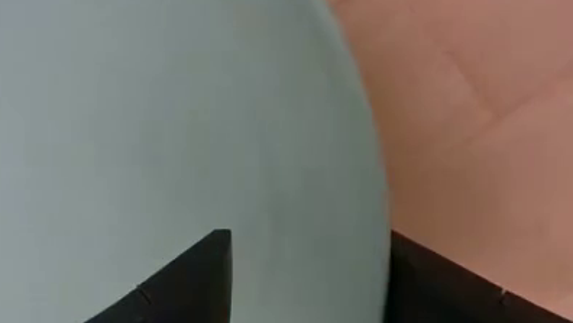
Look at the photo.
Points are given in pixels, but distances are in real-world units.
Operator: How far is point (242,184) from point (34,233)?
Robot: ~65 mm
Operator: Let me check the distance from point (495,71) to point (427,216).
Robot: ~38 mm
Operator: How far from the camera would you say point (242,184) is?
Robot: ~123 mm
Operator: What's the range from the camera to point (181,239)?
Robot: ~127 mm
